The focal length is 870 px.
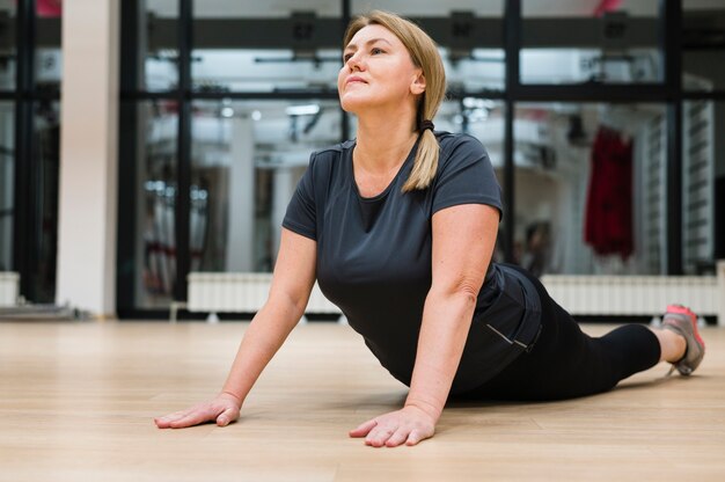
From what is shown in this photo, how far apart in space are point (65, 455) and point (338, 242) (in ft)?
2.01

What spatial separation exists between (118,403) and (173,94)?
18.5ft

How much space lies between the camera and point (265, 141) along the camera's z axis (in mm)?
7254

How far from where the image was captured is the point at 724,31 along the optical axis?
7.13m

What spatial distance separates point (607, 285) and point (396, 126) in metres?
5.60

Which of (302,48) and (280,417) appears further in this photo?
(302,48)

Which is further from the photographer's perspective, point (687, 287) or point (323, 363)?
point (687, 287)

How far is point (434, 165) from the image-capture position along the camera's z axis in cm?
158

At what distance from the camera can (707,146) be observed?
706 centimetres

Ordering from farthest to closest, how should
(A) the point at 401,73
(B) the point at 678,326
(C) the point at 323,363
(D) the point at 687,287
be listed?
(D) the point at 687,287
(C) the point at 323,363
(B) the point at 678,326
(A) the point at 401,73

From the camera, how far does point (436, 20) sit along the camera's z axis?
7.23 metres

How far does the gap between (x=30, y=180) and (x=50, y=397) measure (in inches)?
229

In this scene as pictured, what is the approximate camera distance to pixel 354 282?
160 cm

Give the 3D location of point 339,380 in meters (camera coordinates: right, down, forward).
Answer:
(-0.07, 0.41, 2.54)

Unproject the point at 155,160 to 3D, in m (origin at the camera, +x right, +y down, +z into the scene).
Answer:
(-1.75, -0.68, 7.36)

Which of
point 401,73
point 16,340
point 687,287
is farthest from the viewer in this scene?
point 687,287

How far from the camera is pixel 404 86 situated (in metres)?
1.60

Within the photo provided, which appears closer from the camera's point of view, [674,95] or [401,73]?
[401,73]

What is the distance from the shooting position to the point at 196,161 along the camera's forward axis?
7.34 m

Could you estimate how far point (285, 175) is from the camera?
284 inches

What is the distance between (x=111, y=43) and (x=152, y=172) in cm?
109

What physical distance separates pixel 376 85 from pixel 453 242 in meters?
0.32

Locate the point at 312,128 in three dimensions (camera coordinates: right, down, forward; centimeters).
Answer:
(-42, -94, 727)
